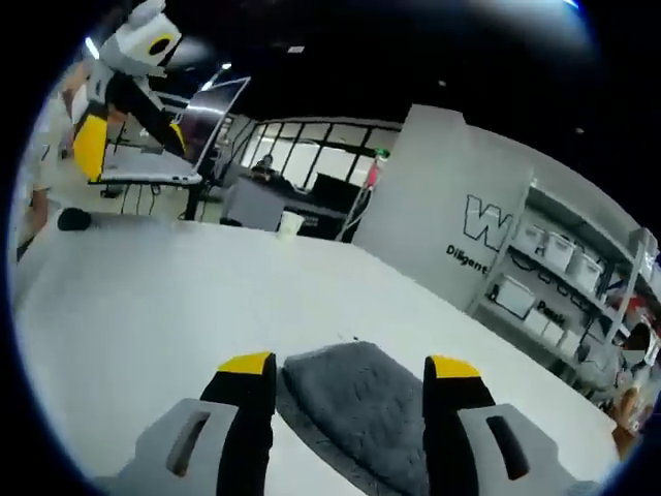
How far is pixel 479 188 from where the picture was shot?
2097 millimetres

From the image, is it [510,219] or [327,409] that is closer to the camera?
[327,409]

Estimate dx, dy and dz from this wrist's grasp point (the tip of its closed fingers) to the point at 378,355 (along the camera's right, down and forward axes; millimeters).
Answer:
(36, 72, 138)

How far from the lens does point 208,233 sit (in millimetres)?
489

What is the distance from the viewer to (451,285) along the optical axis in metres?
2.306

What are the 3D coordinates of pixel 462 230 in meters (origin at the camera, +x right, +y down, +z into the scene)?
(1.373, -0.322, 2.246)

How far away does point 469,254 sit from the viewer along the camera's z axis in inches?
86.32

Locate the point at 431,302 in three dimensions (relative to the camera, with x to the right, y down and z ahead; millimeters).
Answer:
(319, 156, 738)

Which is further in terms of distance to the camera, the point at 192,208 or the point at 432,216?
the point at 432,216

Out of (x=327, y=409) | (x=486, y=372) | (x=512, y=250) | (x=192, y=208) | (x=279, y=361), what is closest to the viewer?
(x=327, y=409)

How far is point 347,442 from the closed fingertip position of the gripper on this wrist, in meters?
0.104

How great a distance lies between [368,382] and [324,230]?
254.7cm

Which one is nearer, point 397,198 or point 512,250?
point 512,250

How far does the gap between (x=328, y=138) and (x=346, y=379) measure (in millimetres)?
4807

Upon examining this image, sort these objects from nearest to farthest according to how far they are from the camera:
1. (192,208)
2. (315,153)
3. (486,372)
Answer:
(486,372) < (192,208) < (315,153)

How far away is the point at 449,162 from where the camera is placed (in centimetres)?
225.2

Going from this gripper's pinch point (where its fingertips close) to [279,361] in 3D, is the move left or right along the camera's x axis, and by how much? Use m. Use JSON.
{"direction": "left", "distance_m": 0.087}

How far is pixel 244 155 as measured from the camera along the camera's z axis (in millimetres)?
5627

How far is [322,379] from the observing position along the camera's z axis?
0.189m

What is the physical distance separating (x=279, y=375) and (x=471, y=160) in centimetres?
282.2

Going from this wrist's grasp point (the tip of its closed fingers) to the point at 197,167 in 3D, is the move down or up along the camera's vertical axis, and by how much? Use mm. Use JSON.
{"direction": "up", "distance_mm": 243}

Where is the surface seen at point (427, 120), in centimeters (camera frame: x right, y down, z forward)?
(110.2, -181.3, 229.6)

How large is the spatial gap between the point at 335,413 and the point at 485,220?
8.443 feet

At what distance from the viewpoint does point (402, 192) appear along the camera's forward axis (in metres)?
2.587

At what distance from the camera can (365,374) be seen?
0.222 m

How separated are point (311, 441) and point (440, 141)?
9.691 ft

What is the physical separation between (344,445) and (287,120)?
6.312 m
